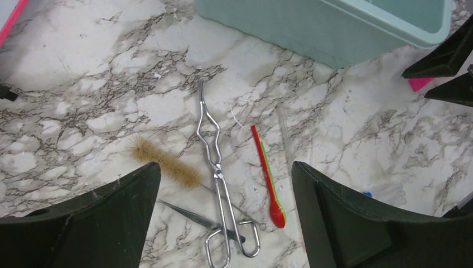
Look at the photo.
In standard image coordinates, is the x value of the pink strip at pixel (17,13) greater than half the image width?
No
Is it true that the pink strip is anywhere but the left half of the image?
No
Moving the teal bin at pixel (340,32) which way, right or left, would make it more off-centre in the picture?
Right
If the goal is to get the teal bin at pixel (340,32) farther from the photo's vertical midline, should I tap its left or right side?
Left
